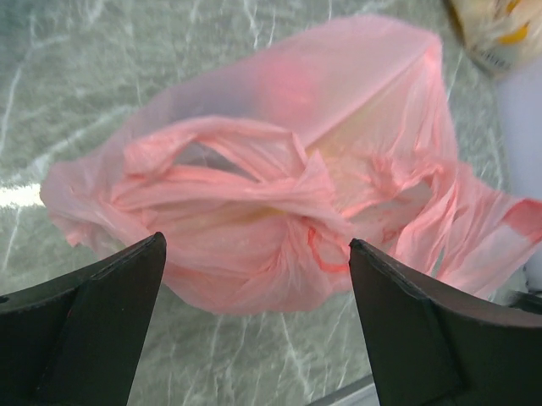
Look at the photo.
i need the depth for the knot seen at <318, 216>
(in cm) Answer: 17.7
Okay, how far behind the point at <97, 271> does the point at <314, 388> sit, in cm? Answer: 25.2
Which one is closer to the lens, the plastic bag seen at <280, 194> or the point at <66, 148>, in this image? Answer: plastic bag seen at <280, 194>
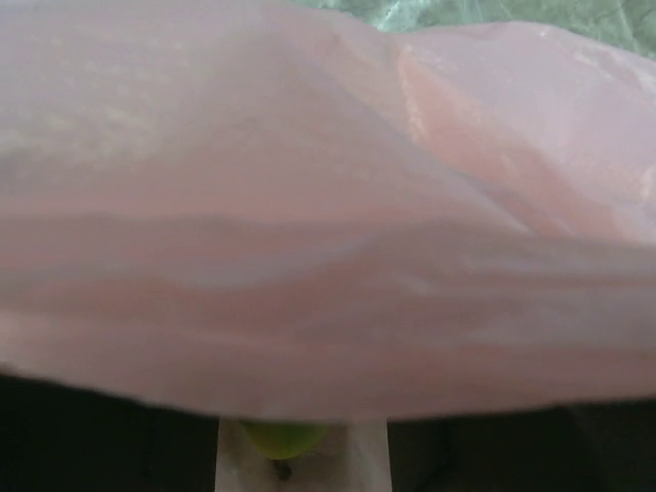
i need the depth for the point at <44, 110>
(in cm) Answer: 13.7
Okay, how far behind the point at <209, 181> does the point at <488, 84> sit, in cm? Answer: 4.9
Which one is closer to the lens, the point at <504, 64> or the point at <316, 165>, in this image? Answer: point at <316, 165>
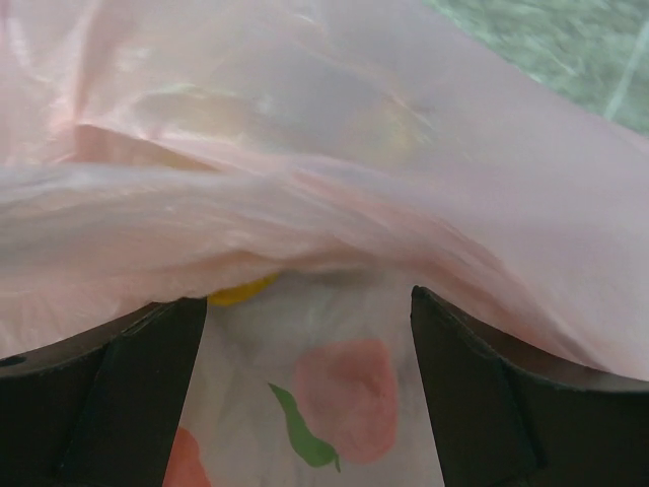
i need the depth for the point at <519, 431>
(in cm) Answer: 6.7
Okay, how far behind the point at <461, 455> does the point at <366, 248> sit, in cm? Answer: 9.3
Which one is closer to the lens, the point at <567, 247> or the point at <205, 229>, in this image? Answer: point at <205, 229>
